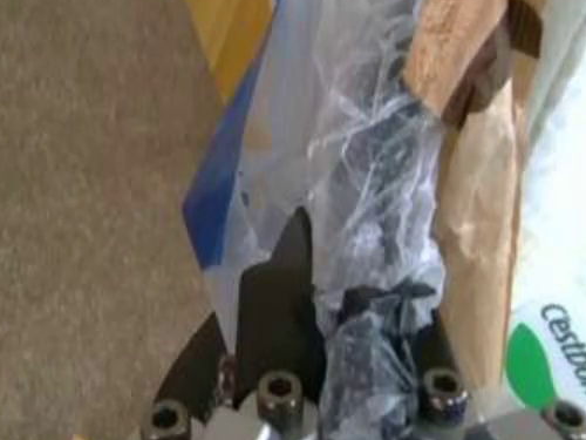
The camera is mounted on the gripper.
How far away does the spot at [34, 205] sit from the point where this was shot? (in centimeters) approx. 45.3cm
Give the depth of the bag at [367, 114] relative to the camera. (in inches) approx. 4.8in
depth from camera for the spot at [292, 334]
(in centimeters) approx. 11.2cm
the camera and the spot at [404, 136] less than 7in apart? yes
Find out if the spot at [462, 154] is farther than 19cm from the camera no
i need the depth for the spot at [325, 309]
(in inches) approx. 4.5in
